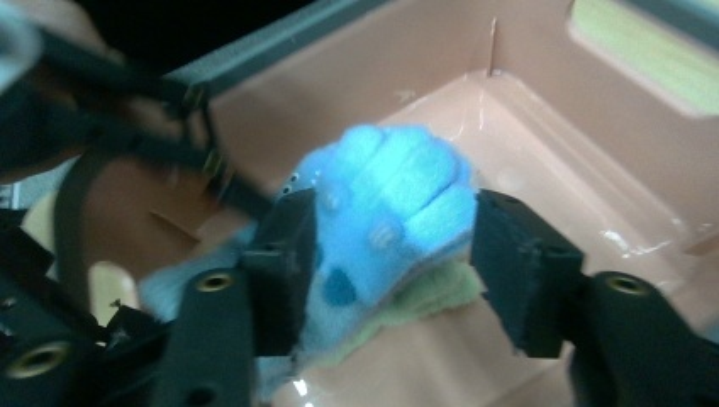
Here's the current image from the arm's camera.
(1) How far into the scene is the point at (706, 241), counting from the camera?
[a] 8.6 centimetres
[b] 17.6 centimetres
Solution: b
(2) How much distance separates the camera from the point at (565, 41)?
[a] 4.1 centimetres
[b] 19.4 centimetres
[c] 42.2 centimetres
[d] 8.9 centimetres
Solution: b
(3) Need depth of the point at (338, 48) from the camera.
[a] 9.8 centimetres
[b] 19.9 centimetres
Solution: b
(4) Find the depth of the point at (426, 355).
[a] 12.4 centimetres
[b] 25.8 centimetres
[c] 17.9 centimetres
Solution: c
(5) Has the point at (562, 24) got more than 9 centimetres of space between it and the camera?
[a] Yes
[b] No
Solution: a
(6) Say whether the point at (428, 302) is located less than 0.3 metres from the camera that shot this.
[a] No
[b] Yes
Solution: b
